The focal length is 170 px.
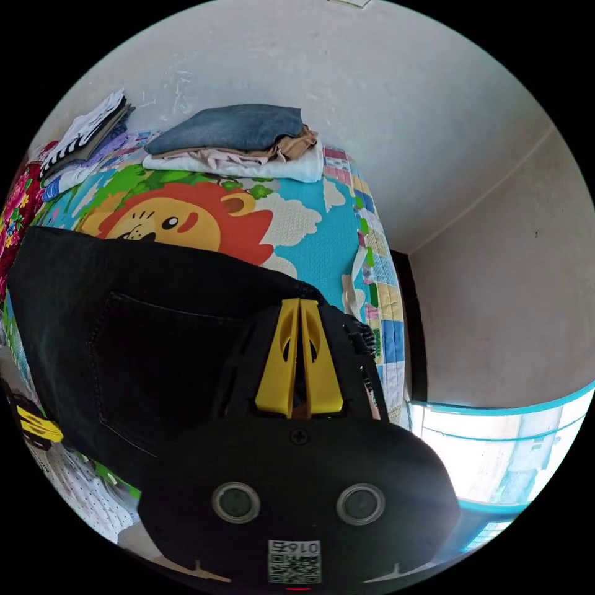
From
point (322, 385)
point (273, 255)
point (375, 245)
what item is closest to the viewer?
point (322, 385)

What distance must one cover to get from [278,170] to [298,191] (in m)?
0.071

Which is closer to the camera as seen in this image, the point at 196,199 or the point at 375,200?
the point at 196,199

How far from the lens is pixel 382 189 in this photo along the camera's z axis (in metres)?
0.774

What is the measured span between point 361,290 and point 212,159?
17.32 inches

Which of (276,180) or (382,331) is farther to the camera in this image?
(276,180)

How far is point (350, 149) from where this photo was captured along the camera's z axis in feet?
1.909

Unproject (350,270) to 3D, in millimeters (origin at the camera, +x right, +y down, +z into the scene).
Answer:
(95, -60, 311)

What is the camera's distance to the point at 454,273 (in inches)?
35.52

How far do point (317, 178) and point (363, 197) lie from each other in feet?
0.568

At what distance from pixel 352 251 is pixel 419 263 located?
127.2cm

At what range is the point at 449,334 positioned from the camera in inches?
36.19

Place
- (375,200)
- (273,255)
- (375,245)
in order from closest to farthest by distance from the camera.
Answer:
1. (273,255)
2. (375,245)
3. (375,200)

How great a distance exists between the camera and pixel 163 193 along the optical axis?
28.3 cm

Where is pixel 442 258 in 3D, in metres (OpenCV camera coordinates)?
(1.051, -0.322, 0.997)

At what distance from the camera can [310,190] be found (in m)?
0.382

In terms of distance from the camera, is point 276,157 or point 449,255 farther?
point 449,255

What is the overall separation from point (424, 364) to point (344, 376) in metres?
1.436

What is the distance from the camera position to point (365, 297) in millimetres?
301

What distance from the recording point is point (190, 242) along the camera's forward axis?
0.846 feet

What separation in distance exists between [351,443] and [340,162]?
28.34 inches

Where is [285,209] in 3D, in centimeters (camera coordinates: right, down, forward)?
(-3.0, -19.7, 33.6)

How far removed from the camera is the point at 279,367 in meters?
0.073
